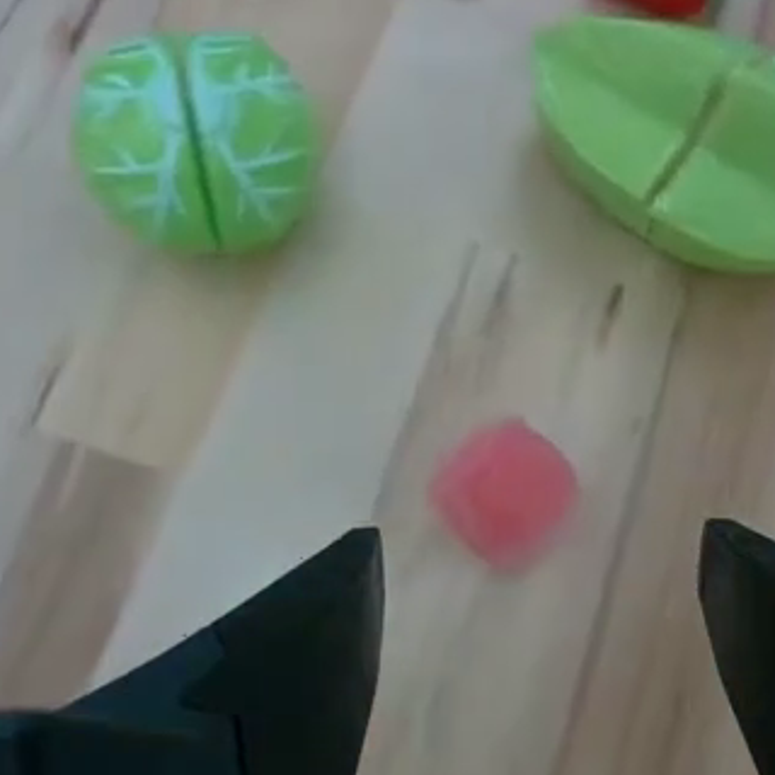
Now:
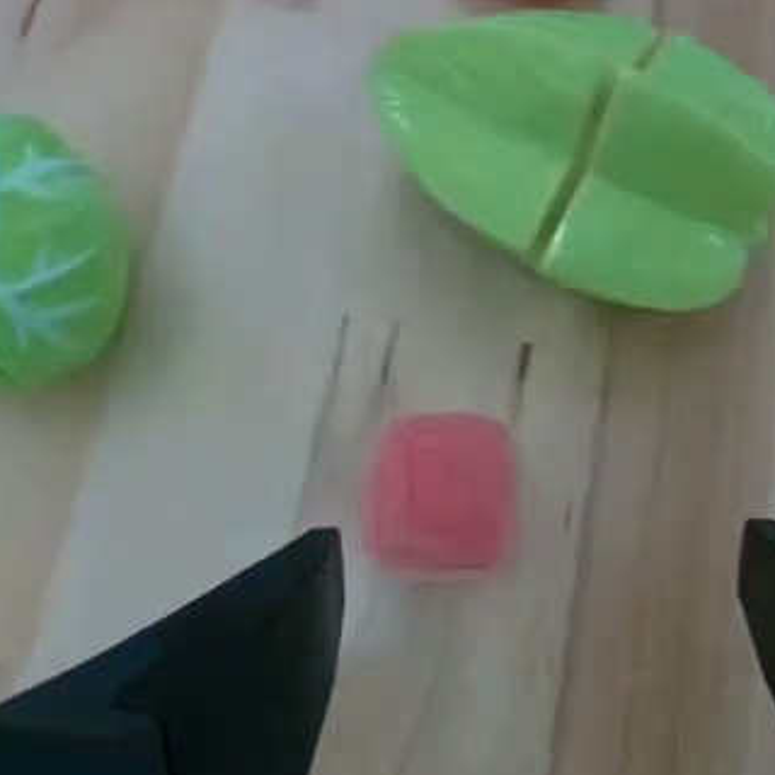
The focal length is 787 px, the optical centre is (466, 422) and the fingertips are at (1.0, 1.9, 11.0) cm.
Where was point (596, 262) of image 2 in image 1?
[695, 215]
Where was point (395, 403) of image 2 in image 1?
[506, 319]
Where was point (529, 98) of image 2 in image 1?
[659, 81]
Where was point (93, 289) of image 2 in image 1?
[297, 179]
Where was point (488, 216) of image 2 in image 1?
[615, 169]
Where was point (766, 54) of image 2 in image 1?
out of view
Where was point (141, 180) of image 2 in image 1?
[327, 110]
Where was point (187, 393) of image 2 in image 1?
[339, 284]
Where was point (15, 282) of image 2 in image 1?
[248, 160]
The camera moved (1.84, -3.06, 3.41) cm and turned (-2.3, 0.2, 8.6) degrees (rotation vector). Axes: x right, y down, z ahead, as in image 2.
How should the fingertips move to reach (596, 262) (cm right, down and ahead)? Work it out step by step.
In image 1: (695, 215)
Lens distortion: small
With the camera's turn undone = (695, 215) rotated by (2.3, -0.2, -8.6) degrees = (659, 149)
Disparity in y = 149 - 262 = -113 px
Pixels from centre = 149 - 422 = -273 px
Depth = (focal length * move down - pixels from centre * move ahead) / disparity = (787 * (-3.06) - (-273) * 3.41) / (-113) = (-2408.22 - (-930.93)) / (-113) = -1477.29 / (-113) = 13.1 cm
Right of the camera = (x - centre x) * depth / focal length = (596 - 466) * 13.1 / 787 = 2.2 cm
Down from the camera = (y - centre y) * depth / focal length = (262 - 422) * 13.1 / 787 = -2.7 cm
Offset = (right, down, depth) - fingertips = (2.2, -2.7, 13.1) - (1.0, 1.9, 11.0) = (1.2, -4.6, 2.1) cm
Would closing now pinch that exact spot? no
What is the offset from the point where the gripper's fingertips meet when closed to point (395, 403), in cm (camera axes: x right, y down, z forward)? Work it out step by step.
In image 1: (506, 319)
Lens distortion: small
With the camera's turn undone = (506, 319) rotated by (2.3, -0.2, -8.6) degrees = (485, 282)
Disparity in y = 282 - 403 = -121 px
Pixels from centre = 282 - 422 = -140 px
Depth = (focal length * move down - pixels from centre * move ahead) / disparity = (787 * (-3.06) - (-140) * 3.41) / (-121) = (-2408.22 - (-477.4)) / (-121) = -1930.82 / (-121) = 16.0 cm
Right of the camera = (x - centre x) * depth / focal length = (395 - 466) * 16.0 / 787 = -1.4 cm
Down from the camera = (y - centre y) * depth / focal length = (403 - 422) * 16.0 / 787 = -0.4 cm
Offset = (right, down, depth) - fingertips = (-1.4, -0.4, 16.0) - (1.0, 1.9, 11.0) = (-2.4, -2.3, 5.0) cm
Would closing now pinch that exact spot? no
